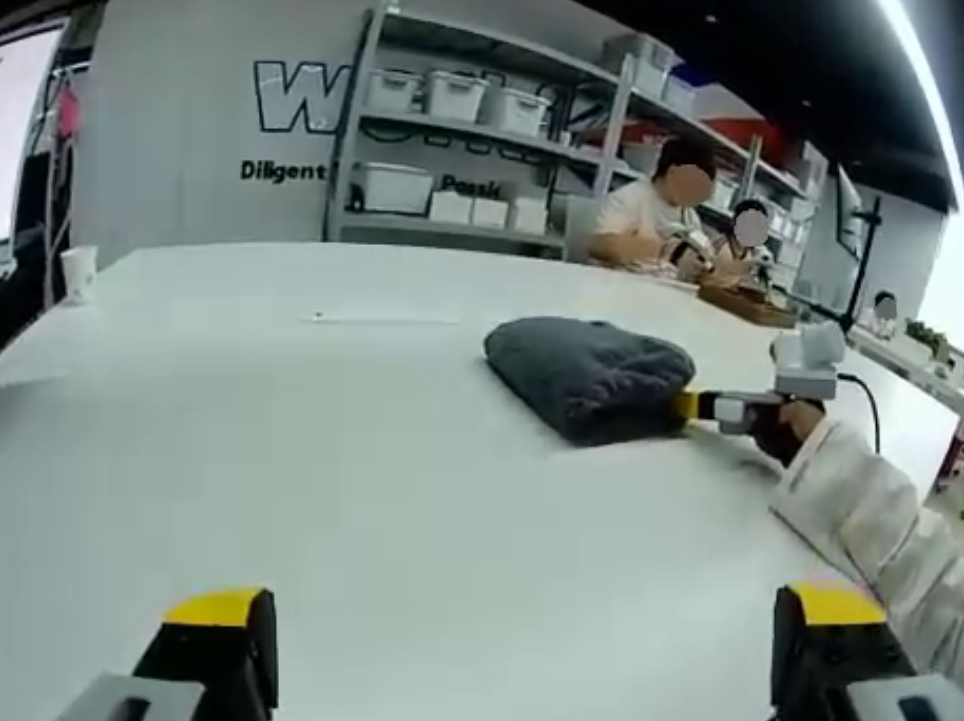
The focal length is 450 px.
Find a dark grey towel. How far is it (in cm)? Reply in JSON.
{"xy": [600, 382], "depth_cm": 39.6}
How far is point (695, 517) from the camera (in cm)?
32.3
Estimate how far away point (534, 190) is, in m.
2.967
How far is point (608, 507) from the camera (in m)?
0.318
